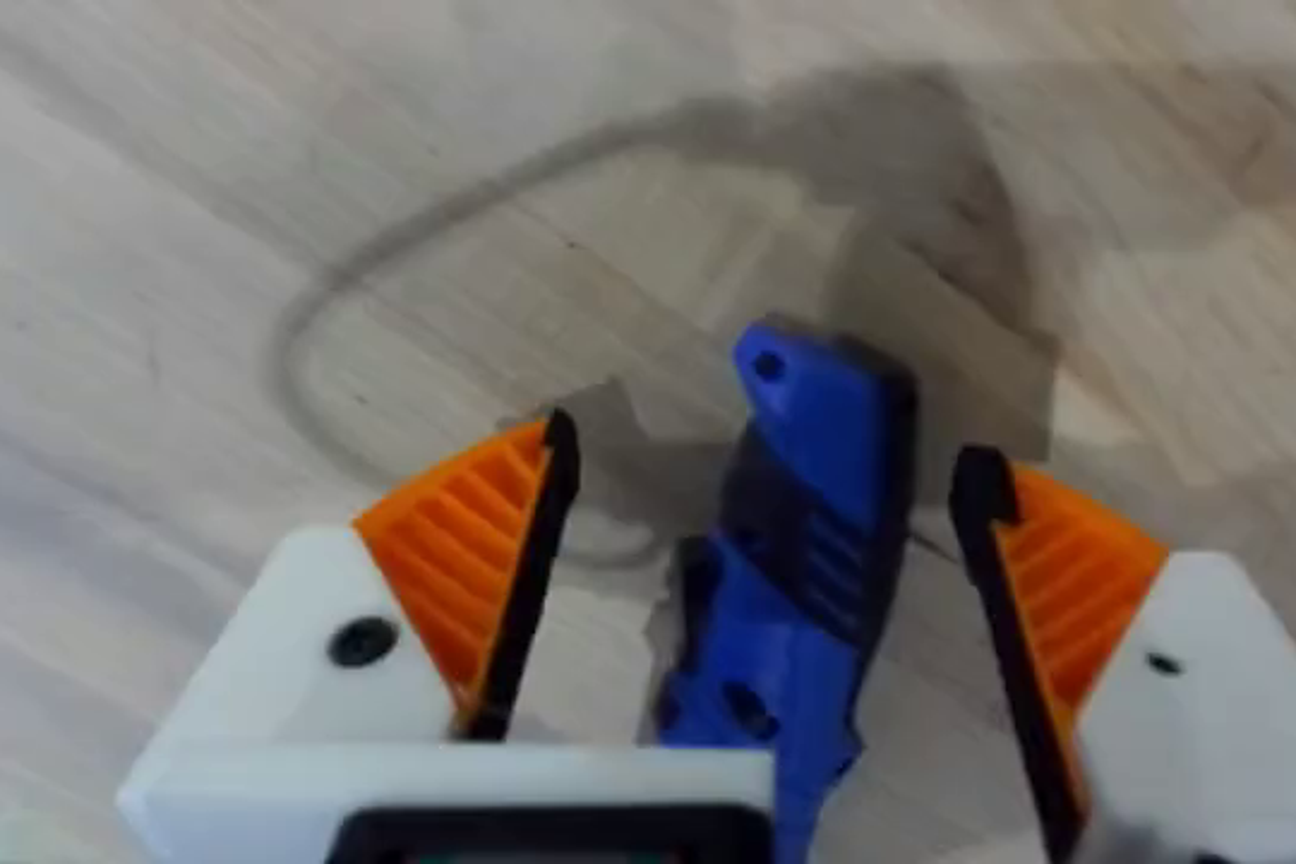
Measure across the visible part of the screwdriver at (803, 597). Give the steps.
Physical size ≈ 5.0 cm
Edge pixels: (685, 571), (886, 616)
Size in pixels = √((886 − 685)² + (616 − 571)²) = 206 px
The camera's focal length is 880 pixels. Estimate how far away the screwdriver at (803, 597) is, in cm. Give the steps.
Depth = focal length × physical size ÷ size in pixels = 880 × 5.0 ÷ 206 = 21.4 cm
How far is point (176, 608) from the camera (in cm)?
24.5
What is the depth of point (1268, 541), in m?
0.237
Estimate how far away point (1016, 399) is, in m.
0.224
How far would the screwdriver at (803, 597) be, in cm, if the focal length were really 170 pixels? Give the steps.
Depth = focal length × physical size ÷ size in pixels = 170 × 5.0 ÷ 206 = 4.1 cm
